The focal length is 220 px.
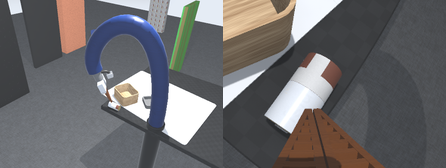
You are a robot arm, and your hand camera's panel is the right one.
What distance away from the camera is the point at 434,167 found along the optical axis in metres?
0.985

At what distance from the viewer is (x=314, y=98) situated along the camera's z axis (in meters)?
0.155

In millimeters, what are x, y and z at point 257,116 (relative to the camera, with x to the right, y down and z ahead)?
(-63, 28, 172)

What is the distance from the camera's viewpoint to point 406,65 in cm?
105.5

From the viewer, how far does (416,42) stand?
1105 mm

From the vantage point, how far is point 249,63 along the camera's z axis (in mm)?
171

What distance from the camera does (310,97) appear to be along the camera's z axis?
15.3 cm

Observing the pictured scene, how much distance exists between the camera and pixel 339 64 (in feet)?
0.654

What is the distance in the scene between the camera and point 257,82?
0.581 feet

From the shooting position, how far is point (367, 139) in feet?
3.043
